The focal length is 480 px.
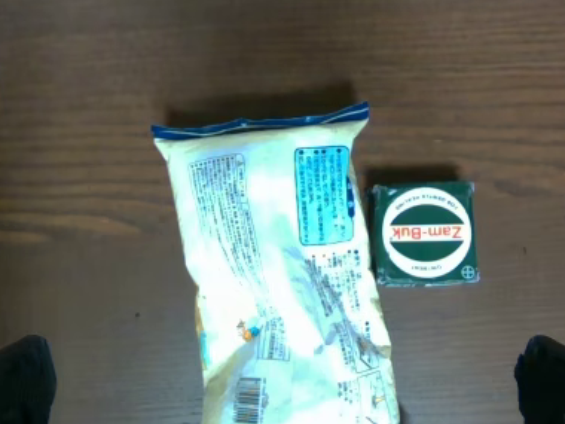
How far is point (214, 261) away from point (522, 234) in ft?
0.669

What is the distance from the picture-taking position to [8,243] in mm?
322

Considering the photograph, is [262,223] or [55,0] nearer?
[262,223]

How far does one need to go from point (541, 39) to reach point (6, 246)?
1.292 ft

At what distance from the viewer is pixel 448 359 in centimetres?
31.7

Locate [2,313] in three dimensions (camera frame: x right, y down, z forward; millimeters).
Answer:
(-185, 67, 319)

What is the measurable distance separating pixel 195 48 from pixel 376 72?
0.416 feet

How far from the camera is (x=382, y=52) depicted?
1.087 ft

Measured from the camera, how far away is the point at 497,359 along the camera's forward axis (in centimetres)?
31.6

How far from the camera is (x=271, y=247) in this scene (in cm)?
28.1

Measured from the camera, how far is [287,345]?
0.917 feet

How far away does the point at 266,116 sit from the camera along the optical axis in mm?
328

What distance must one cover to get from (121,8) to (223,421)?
0.280 m

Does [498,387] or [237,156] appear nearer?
[237,156]

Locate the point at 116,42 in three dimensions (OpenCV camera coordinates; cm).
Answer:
(-11.6, -11.8, 33.2)

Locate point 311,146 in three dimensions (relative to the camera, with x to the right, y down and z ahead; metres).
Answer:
(0.017, -0.039, 0.289)

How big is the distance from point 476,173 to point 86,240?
265mm

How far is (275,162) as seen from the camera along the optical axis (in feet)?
0.939

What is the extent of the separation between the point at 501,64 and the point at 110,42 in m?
0.273

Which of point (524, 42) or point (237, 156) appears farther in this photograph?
point (524, 42)

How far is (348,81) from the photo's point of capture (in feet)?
1.082
